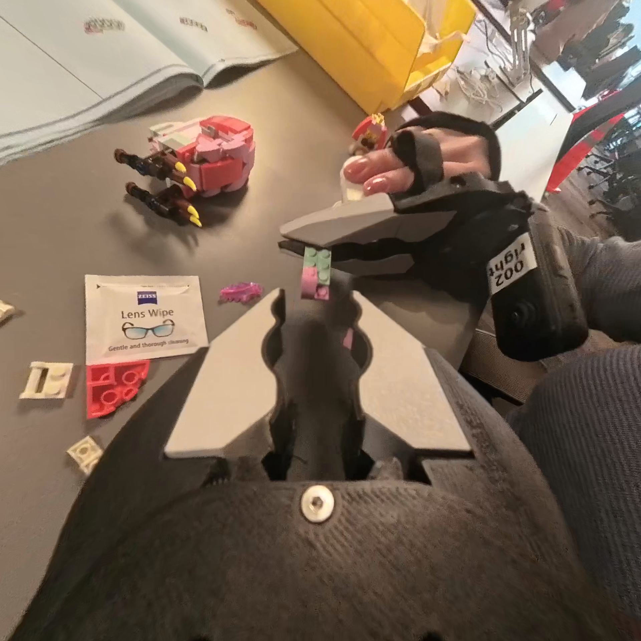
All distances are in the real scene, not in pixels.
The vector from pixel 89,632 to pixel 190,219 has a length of 187mm.
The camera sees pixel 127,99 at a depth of 189mm.
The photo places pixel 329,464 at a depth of 165mm.
